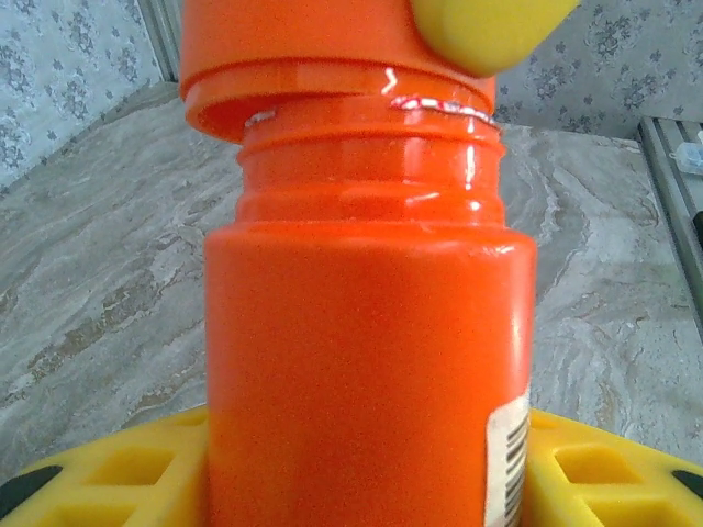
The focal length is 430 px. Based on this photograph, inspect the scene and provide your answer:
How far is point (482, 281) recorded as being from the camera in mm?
51

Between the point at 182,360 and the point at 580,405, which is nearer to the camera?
the point at 580,405

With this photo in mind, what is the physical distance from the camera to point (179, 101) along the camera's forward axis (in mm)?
636

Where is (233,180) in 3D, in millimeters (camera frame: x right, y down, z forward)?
(-143, -97, 499)

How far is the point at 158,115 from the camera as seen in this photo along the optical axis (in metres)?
0.608

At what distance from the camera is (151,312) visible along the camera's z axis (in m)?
0.371

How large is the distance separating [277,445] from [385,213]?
32mm

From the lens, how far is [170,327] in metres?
0.360

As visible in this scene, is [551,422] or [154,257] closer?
[551,422]

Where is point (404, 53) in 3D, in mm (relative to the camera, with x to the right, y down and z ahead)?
(6, -25, 51)

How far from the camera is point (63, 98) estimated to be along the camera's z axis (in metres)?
0.550

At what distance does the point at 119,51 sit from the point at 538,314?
66.7cm

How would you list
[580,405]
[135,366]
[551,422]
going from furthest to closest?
[135,366]
[580,405]
[551,422]

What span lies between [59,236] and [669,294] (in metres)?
0.588

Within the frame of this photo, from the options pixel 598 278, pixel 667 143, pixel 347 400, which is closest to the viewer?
pixel 347 400

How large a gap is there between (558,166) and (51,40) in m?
0.637

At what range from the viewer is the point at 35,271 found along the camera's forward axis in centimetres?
40.4

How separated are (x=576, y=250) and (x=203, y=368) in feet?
1.169

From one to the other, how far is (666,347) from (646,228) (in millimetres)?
150

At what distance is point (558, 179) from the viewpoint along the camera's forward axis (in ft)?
1.635

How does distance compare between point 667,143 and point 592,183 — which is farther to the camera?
point 667,143

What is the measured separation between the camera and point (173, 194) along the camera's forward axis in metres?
0.483

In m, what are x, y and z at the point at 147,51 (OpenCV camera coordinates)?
(-0.332, -0.338, 0.677)
